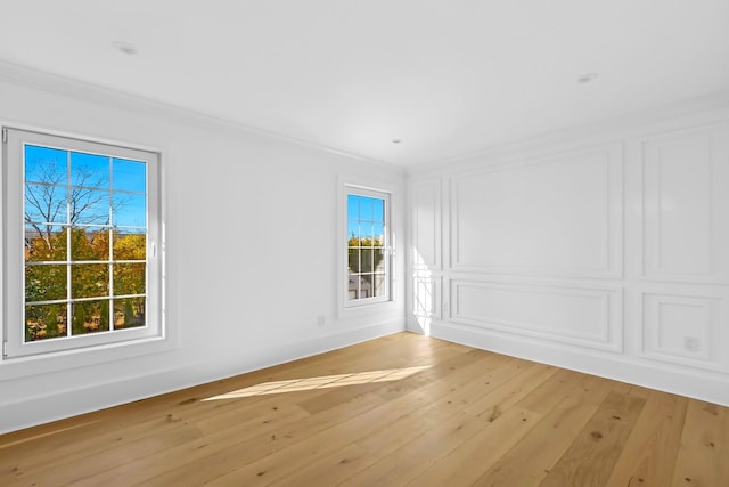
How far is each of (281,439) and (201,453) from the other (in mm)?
478

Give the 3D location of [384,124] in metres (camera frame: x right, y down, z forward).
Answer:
(0.19, -1.13, 3.42)

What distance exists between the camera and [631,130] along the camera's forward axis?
10.6 feet

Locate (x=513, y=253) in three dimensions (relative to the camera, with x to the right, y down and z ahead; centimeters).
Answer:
(167, 12, 405)

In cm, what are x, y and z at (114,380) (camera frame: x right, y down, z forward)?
(-194, 106, 280)

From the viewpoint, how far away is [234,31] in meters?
1.99

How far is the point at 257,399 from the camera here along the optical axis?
9.58 feet

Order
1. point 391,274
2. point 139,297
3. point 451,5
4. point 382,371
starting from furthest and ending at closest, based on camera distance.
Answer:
point 391,274 > point 382,371 > point 139,297 > point 451,5

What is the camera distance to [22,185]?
8.14 feet

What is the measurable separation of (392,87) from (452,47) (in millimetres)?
600

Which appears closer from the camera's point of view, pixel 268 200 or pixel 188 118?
pixel 188 118

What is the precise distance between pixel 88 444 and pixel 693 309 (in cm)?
454

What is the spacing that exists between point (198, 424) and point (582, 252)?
12.0ft

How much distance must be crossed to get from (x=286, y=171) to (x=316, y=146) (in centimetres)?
48

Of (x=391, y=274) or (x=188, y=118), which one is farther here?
(x=391, y=274)

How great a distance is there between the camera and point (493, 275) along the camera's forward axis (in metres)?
4.22

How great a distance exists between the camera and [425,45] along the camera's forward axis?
2.11 metres

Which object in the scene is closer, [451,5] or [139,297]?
[451,5]

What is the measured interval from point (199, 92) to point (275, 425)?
2.52 meters

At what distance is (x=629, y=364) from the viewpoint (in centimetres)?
325

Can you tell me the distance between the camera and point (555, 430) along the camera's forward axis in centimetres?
242

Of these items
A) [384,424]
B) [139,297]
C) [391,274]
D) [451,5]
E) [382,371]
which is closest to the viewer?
[451,5]

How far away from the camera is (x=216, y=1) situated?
5.75 feet
